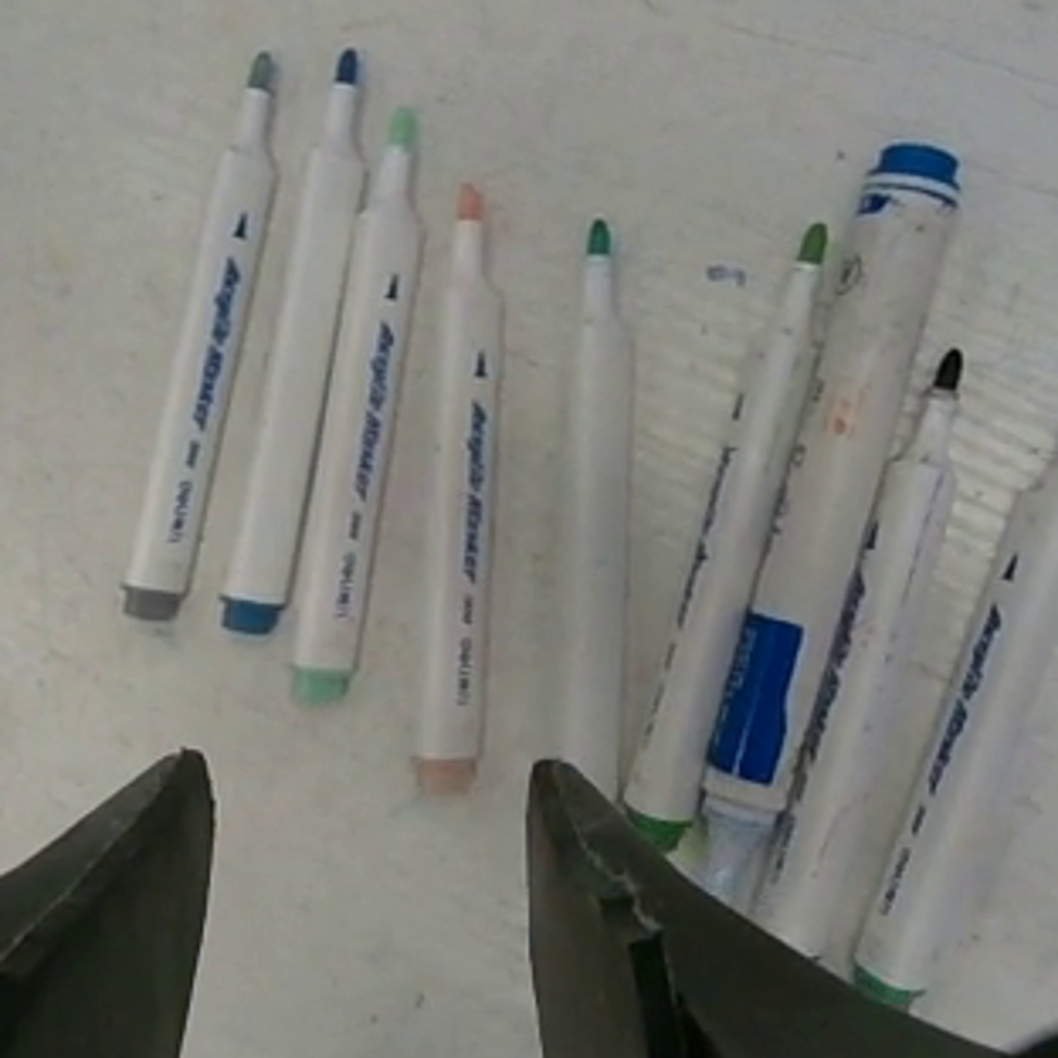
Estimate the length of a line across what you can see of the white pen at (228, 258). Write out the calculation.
Physical span ≈ 11.1 cm
Edges: (149, 617), (272, 64)
Apparent span = sqrt((272 - 149)^2 + (617 - 64)^2) = 567 px
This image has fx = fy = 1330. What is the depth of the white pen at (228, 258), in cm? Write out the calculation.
Depth = focal length * physical span / apparent span = 1330 * 11.1 / 567 = 26.0 cm
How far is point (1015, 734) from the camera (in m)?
0.220
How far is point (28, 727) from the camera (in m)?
0.285
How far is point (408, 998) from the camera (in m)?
0.262
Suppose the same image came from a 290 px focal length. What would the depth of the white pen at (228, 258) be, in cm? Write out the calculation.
Depth = focal length * physical span / apparent span = 290 * 11.1 / 567 = 5.7 cm
